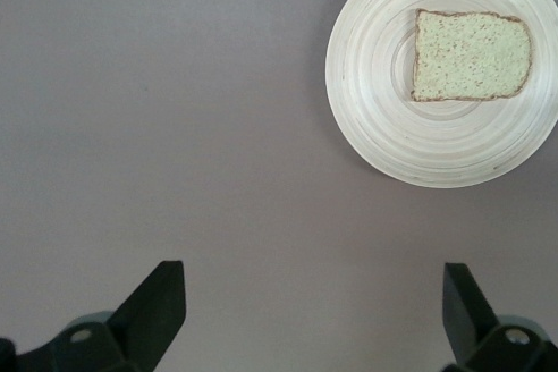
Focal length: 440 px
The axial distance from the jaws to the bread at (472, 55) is 15.6 in.
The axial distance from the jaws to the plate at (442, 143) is 16.5 in.
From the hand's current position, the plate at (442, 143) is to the right.
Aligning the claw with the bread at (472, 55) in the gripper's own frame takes 6.8 in right and 4.4 in up.
